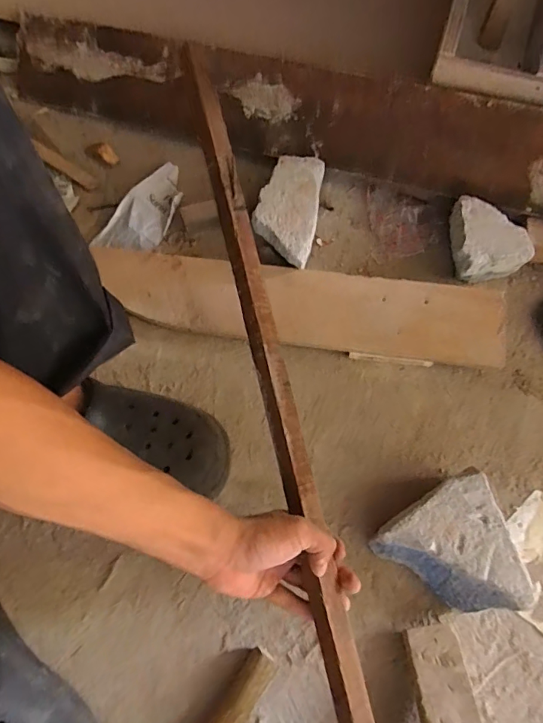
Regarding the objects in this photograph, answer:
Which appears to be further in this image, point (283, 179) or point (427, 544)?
point (283, 179)

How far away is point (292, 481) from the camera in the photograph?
16.71 inches

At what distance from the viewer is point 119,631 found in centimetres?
49.2

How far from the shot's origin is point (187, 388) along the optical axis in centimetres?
57.8

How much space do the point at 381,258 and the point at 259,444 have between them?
1.009 ft

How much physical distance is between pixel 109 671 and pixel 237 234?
47.0cm

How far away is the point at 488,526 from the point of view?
1.499 ft

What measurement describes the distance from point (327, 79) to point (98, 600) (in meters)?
0.697

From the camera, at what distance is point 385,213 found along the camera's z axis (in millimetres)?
654

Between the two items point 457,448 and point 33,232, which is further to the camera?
point 457,448

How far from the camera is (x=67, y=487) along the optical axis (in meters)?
0.307

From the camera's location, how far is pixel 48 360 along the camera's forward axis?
1.347 feet

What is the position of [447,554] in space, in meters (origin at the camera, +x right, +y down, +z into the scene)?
(0.170, 0.187, 0.449)

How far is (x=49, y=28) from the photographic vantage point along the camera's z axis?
2.184 feet

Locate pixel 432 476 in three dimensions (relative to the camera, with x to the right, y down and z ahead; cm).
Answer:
(19.0, 13.5, 54.4)

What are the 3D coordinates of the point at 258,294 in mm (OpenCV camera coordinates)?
(-13, -69, 469)

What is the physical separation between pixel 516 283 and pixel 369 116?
30.3cm

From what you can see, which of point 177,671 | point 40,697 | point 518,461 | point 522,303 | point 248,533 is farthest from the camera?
point 522,303

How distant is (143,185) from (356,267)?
0.324 metres

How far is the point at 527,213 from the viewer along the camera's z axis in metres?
0.604

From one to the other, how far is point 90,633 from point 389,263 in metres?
0.569

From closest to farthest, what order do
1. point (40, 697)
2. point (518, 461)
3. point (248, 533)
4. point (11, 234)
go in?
point (11, 234)
point (248, 533)
point (40, 697)
point (518, 461)

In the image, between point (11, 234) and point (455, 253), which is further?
point (455, 253)
